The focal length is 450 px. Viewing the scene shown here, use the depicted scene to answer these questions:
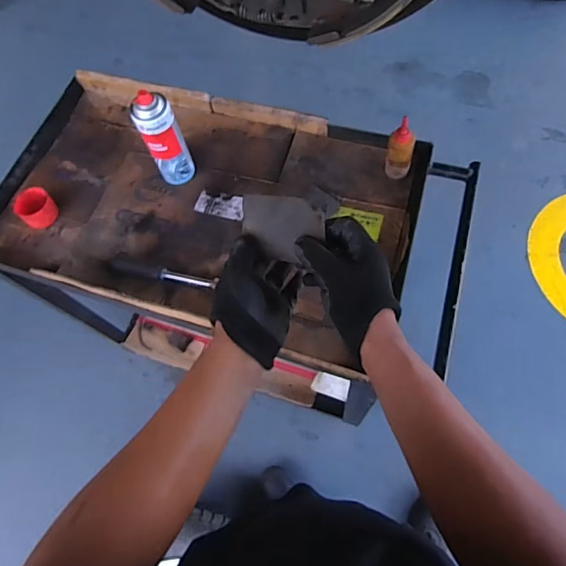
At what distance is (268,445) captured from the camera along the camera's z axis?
1396 millimetres

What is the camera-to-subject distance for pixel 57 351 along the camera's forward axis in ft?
6.068

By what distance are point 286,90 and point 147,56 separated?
2.390ft

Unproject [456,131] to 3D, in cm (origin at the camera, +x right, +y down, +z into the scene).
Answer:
(67.3, -59.4, 171.5)

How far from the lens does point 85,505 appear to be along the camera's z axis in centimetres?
38.5

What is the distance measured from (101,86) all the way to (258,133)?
37.1 cm

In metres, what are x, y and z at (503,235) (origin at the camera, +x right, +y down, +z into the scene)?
(0.752, -0.168, 1.546)

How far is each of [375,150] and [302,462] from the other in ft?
3.092

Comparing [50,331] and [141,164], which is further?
[50,331]

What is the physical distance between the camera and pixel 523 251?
5.097ft

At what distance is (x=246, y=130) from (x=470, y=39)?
1.589 metres

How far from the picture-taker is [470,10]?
201.8 cm

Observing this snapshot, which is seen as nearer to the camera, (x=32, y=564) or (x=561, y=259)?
(x=32, y=564)

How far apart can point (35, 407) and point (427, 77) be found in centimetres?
207.5

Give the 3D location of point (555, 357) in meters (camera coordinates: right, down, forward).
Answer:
(0.822, 0.218, 1.416)

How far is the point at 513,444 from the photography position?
1432mm

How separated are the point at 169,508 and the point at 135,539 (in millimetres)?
33

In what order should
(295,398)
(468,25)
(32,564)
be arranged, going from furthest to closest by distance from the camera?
(468,25), (295,398), (32,564)

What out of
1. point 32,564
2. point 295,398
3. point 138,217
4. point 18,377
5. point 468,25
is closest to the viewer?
point 32,564

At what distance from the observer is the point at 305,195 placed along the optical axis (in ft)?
2.749

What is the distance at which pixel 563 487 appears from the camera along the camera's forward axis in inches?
53.02

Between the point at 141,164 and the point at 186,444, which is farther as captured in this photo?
the point at 141,164

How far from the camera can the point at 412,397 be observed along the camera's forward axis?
41.2 cm
